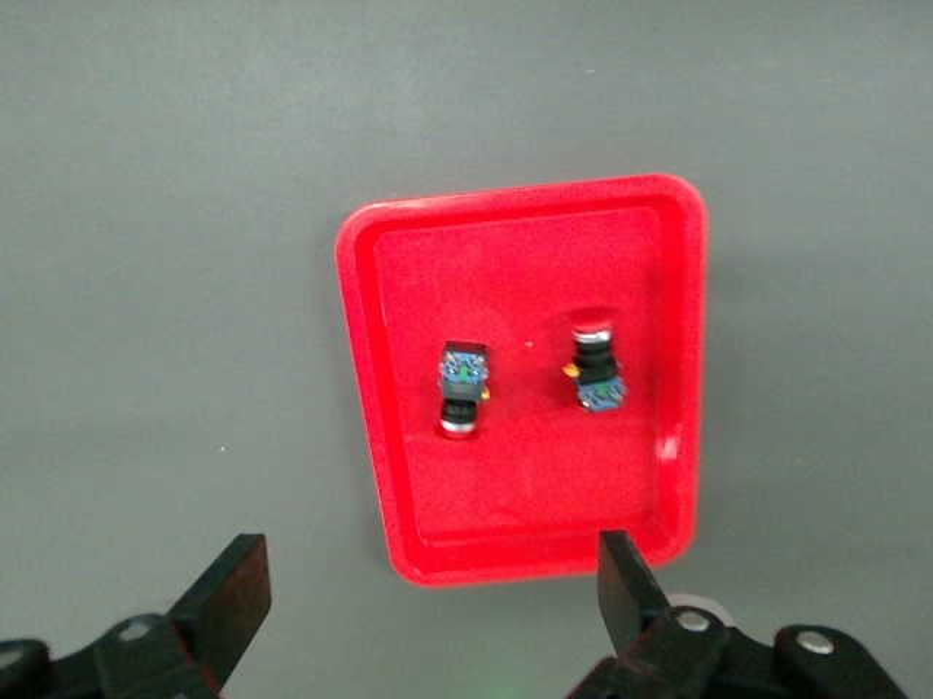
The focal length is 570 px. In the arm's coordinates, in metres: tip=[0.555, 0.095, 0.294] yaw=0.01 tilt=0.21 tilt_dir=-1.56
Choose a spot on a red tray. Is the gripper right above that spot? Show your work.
Red tray: at (503, 268)
Spot straight below the gripper: (456, 322)
Offset right in the image: about 0.037 m
Offset up in the image: about 0.042 m
Image right, in the arm's axes = (cos(yaw), sin(yaw)) = (cos(0.01), sin(0.01)) = (1.000, 0.010)
Image up, in the arm's axes = (-sin(yaw), cos(yaw)) = (-0.010, 1.000)
Move = offset right * image right + offset up * image up = 0.037 * (1.000, 0.010) + 0.042 * (-0.010, 1.000) = (0.037, 0.042) m
New position = tip + move = (0.555, 0.095) + (0.037, 0.042) = (0.592, 0.137) m
Length of the move = sqrt(0.037^2 + 0.042^2) = 0.056 m
Lined up (within 0.02 m)? 0.056 >= 0.02, so no
